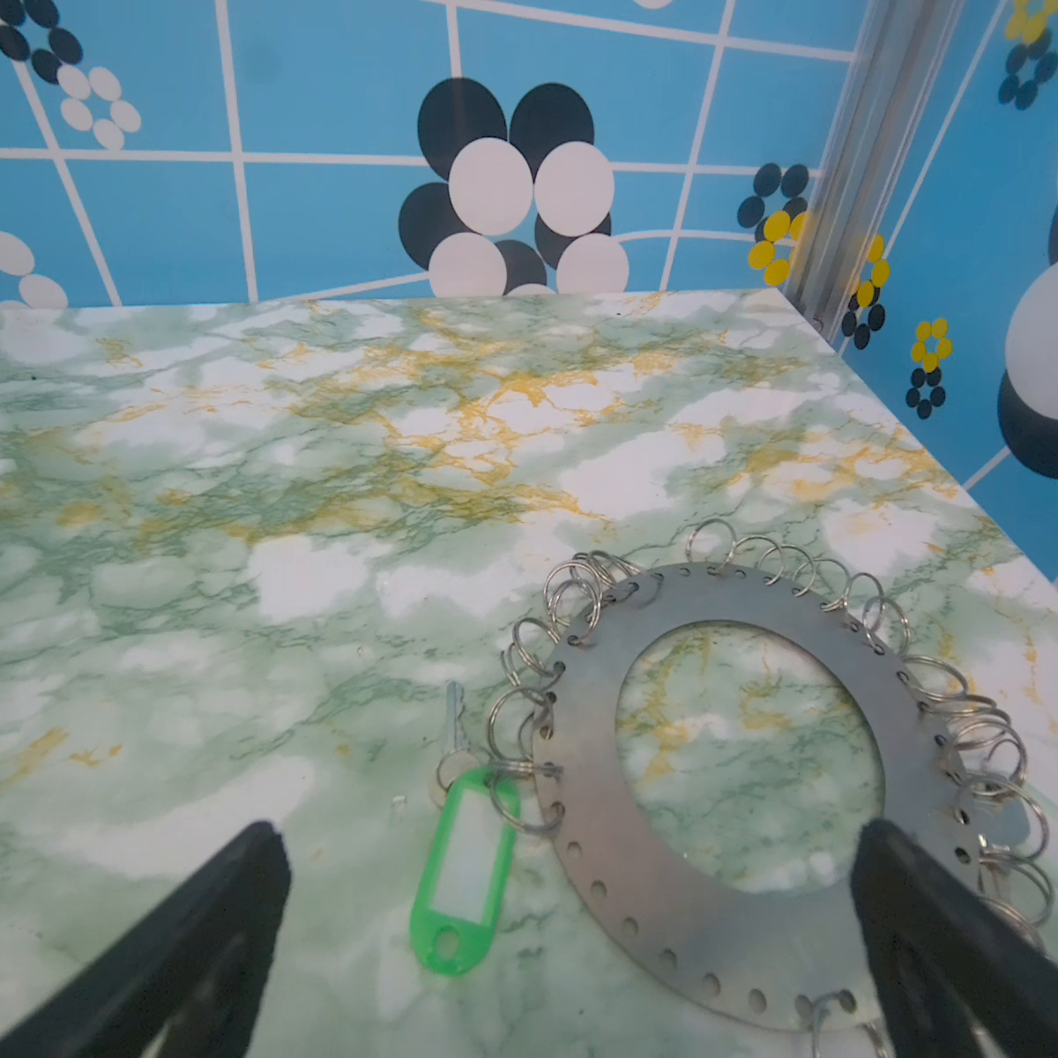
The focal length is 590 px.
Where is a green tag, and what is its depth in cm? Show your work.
Location: (459, 897)
Edge pixels: (427, 862), (505, 882)
Apparent size = sqrt((505 - 427)^2 + (882 - 862)^2) = 81 px
Actual size: about 2.3 cm
Distance = focal length * actual size / apparent size = 590 * 2.3 / 81 = 16.8 cm
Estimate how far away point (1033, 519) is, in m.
0.33
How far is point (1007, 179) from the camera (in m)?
0.33
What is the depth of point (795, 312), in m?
0.41
